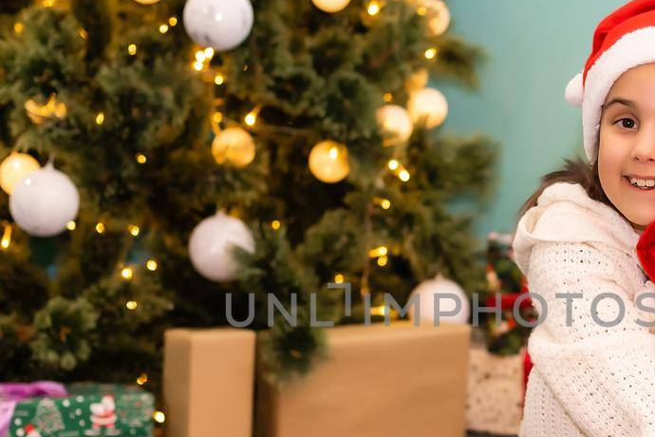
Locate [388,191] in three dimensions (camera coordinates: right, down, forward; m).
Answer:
(0.11, -0.05, 2.38)

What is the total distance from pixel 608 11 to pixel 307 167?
70 cm

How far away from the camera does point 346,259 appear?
7.58 feet

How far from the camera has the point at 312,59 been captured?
232 centimetres

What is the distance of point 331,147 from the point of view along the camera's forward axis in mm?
2317

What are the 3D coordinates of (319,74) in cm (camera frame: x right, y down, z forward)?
(-1, -25, 233)

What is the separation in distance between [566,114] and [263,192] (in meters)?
0.76

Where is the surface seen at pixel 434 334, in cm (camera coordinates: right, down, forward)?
(18, 20, 230)

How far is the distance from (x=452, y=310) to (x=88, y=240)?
637 millimetres

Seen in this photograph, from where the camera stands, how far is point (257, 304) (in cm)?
220

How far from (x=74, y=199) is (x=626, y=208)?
102cm

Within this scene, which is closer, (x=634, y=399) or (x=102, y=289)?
(x=634, y=399)

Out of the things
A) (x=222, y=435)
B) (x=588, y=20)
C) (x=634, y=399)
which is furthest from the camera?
(x=588, y=20)

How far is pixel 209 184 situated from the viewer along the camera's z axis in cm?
223

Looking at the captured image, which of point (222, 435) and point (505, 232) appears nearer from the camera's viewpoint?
point (222, 435)

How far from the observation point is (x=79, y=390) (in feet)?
6.95

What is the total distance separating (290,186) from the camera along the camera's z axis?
2431mm

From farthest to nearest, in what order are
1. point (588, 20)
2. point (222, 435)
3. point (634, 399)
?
1. point (588, 20)
2. point (222, 435)
3. point (634, 399)

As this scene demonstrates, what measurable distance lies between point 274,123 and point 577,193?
3.50 feet

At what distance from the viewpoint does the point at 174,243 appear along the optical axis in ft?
7.52

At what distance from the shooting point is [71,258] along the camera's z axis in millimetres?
2219

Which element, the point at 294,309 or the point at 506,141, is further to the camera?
the point at 506,141

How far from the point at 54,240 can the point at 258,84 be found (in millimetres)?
456
